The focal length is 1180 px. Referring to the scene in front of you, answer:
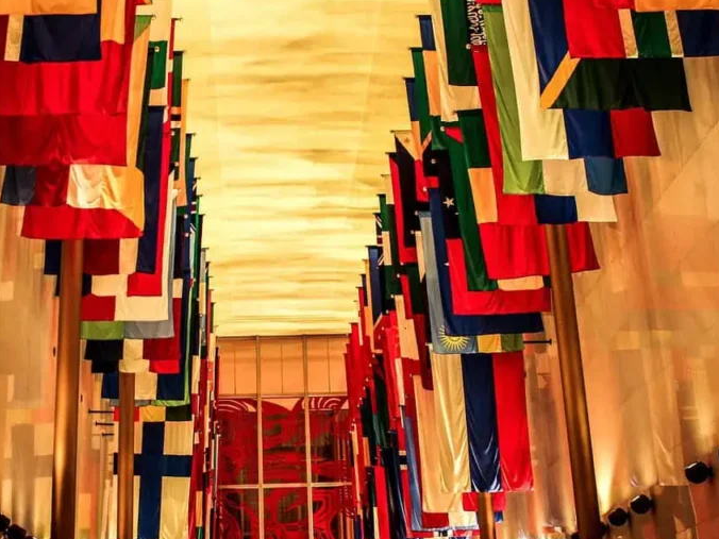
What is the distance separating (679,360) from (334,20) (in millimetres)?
11602

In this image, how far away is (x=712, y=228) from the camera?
14781 millimetres

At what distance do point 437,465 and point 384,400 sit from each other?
12267 mm

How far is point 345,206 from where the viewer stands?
113 feet

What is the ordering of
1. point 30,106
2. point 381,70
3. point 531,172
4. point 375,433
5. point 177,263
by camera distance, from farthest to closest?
1. point 375,433
2. point 381,70
3. point 177,263
4. point 531,172
5. point 30,106

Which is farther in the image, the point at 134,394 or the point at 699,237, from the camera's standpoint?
the point at 134,394

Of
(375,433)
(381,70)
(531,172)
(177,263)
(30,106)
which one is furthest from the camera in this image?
(375,433)

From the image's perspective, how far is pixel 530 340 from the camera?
22.1 meters

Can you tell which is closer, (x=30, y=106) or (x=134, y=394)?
(x=30, y=106)

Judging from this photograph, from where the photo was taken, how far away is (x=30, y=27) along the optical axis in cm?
1100

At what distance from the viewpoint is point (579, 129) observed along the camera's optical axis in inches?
525

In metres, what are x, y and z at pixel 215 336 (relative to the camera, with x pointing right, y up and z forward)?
(-5.93, -2.76, 48.22)

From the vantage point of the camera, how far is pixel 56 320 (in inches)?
834

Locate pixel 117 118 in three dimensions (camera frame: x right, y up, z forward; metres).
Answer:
(-2.58, 1.61, 12.45)

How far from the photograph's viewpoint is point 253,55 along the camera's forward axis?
2562cm

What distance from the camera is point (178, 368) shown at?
793 inches

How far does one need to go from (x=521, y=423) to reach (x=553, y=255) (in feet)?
14.9

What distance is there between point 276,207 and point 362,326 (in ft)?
19.6

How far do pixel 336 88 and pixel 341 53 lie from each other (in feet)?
5.49

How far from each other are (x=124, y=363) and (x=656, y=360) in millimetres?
8629

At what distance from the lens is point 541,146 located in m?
12.9

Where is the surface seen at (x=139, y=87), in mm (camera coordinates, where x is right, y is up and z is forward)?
(-2484, 2058, 13236)

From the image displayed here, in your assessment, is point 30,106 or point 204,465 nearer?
point 30,106
